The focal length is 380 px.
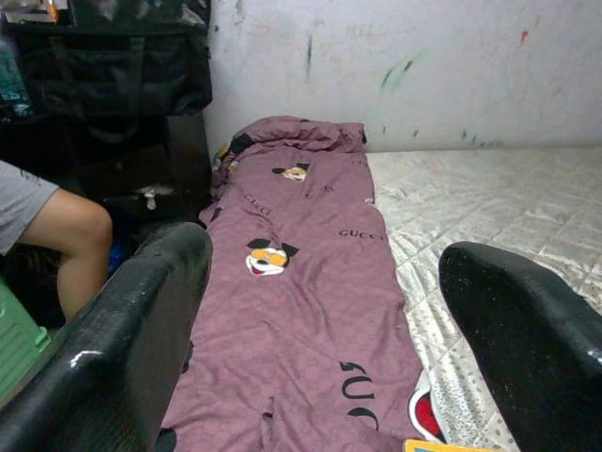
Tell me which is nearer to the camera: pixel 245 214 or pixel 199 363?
pixel 199 363

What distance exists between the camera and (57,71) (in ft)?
3.049

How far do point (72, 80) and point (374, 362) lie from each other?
94.9 cm

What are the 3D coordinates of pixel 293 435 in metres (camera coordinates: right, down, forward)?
(-0.009, 0.224, 0.408)

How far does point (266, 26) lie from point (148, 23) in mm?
373

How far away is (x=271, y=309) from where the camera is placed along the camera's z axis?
65.7 centimetres

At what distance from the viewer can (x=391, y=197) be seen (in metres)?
1.075

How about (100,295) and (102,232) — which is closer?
(100,295)

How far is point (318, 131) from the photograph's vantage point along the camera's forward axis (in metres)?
1.325

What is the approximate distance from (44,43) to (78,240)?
478 millimetres

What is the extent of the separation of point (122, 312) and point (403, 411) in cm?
48.9

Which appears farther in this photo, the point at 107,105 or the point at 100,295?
the point at 107,105

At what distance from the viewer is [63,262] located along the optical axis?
89.6cm

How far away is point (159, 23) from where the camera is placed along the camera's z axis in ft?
3.949

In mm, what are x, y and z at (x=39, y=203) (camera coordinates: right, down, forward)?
(-563, -47, 821)

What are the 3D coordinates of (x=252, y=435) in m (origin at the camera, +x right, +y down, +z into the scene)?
(-0.057, 0.242, 0.439)

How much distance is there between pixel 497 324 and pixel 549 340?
0.015 meters

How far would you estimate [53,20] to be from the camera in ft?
3.955

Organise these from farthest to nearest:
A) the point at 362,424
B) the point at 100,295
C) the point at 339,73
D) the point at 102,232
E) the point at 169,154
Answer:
the point at 339,73 > the point at 169,154 > the point at 102,232 > the point at 362,424 > the point at 100,295

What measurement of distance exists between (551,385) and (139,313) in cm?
6.8

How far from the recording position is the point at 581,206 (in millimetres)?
986

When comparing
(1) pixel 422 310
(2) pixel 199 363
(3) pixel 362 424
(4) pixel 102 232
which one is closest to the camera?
(3) pixel 362 424

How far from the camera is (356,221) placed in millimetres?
900
